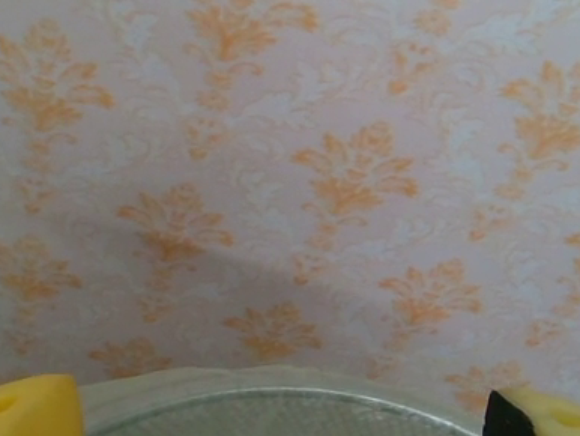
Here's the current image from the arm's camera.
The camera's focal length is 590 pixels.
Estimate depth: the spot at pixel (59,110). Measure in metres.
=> 0.258
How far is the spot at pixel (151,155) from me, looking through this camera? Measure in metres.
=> 0.272
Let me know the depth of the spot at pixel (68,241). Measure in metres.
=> 0.309
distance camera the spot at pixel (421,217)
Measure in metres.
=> 0.290
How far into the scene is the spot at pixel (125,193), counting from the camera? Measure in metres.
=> 0.287
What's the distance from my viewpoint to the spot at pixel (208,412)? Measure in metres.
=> 0.162
